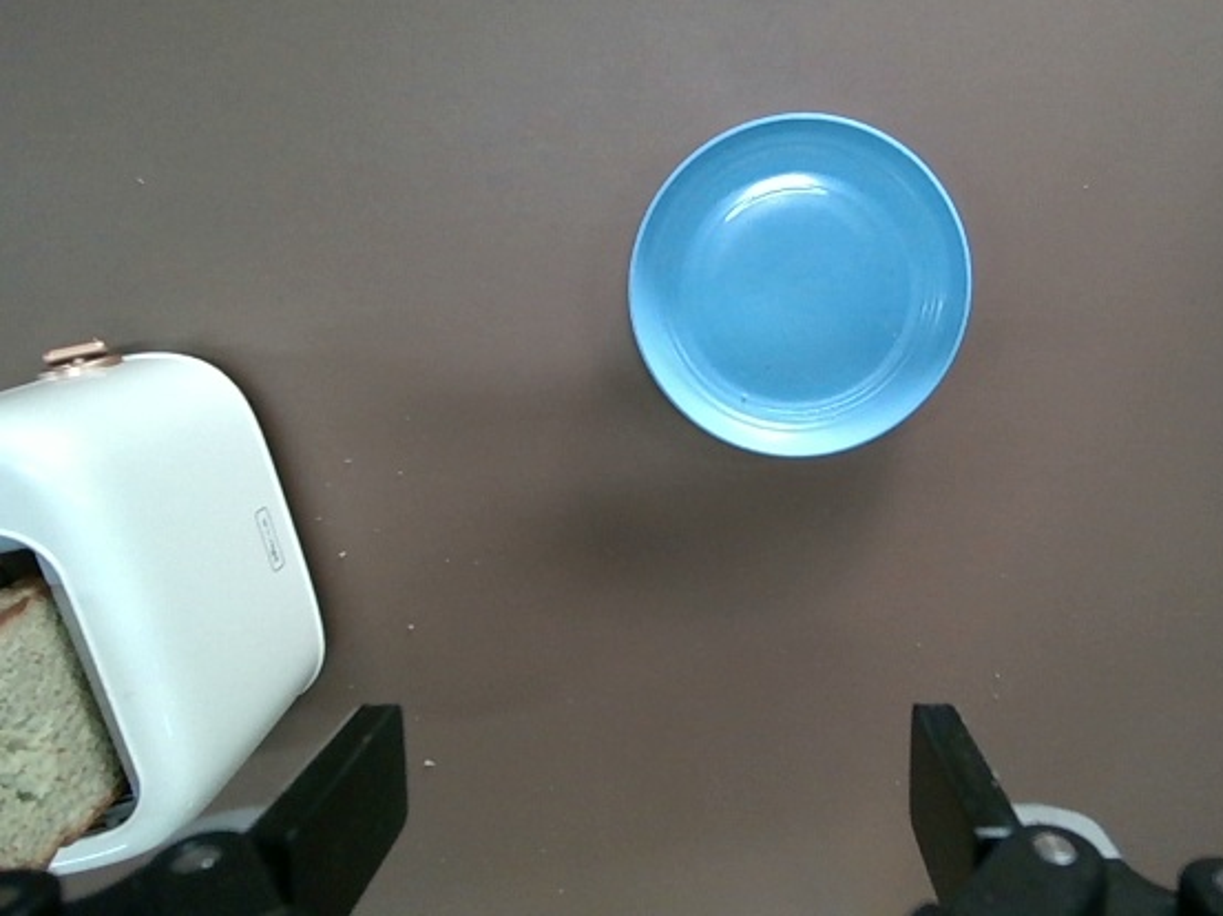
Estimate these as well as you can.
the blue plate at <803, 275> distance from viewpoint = 20.2 inches
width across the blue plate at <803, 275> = 7.7 inches
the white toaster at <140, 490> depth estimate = 15.7 inches
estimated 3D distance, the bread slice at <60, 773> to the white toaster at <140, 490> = 4.9 inches
